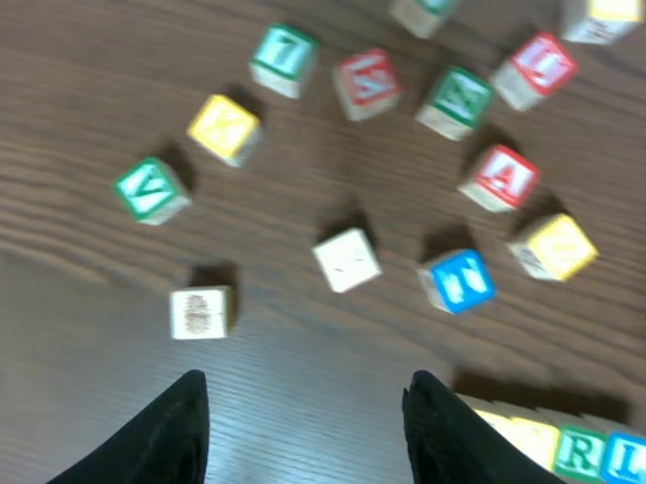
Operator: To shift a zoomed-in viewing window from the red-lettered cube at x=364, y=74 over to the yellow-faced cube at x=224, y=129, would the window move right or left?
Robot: Left.
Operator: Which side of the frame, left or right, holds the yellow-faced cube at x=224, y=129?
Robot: Left.
